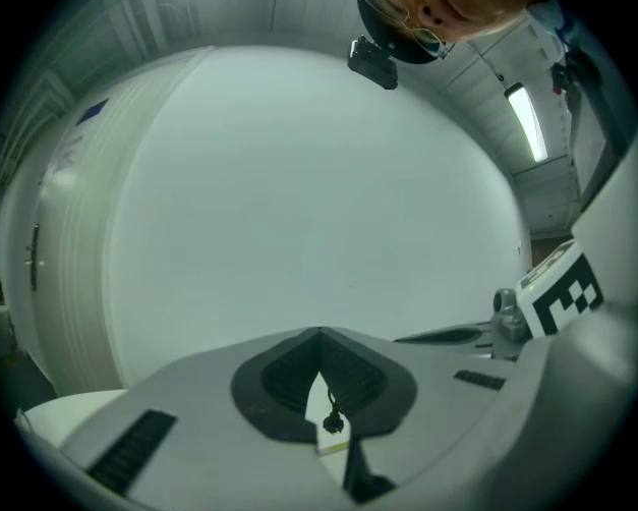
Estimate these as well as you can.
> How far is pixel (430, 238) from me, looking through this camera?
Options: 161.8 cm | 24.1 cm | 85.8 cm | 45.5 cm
45.5 cm
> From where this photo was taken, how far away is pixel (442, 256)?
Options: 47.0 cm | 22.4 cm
47.0 cm
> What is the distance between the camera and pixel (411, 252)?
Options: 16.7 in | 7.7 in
16.7 in
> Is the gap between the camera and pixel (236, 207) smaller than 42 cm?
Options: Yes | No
Yes
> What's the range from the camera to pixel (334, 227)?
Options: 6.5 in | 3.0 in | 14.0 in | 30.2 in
14.0 in
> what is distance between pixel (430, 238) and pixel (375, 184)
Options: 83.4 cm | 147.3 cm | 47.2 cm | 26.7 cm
26.7 cm
